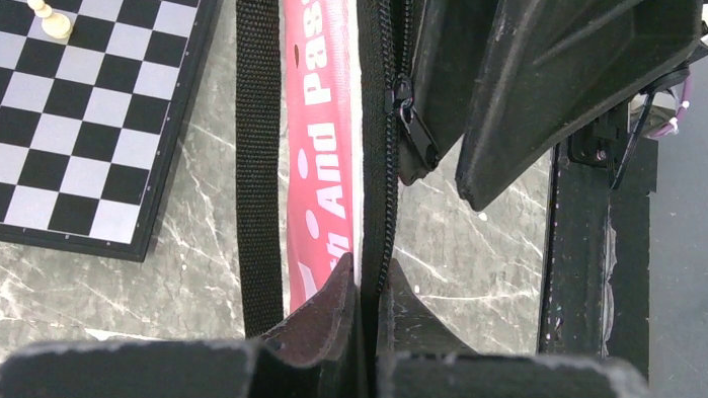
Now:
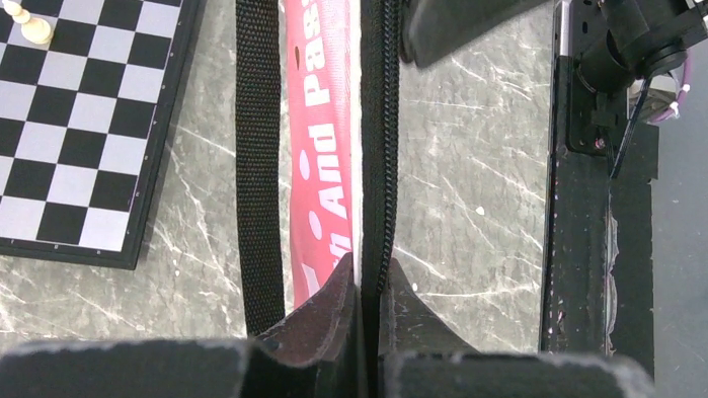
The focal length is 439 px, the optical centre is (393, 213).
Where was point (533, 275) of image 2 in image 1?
[532, 282]
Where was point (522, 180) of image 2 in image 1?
[524, 188]
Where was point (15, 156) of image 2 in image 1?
[30, 146]
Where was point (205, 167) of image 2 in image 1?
[215, 164]
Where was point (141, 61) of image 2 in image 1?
[157, 58]
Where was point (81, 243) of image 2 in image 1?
[91, 234]
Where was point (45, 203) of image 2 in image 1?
[57, 193]
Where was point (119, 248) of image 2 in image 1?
[128, 240]
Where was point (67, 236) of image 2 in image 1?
[78, 227]
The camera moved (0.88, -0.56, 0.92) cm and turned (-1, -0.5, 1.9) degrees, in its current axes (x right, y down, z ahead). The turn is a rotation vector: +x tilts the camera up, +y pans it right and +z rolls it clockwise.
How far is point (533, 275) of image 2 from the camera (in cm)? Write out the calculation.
In image 1: (532, 282)
Lens distortion: small
Without the rotation = (532, 282) rotated by (1, 0.5, -1.9) degrees = (538, 270)
Parallax in x = 538 - 533 = 5 px, too small to triangulate
Depth by eye: about 45.8 cm
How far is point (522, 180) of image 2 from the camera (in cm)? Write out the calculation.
In image 1: (524, 188)
Lens distortion: small
Without the rotation = (524, 188) rotated by (1, 0.5, -1.9) degrees = (527, 176)
Parallax in x = 527 - 522 = 5 px, too small to triangulate
Depth by eye: about 47.7 cm
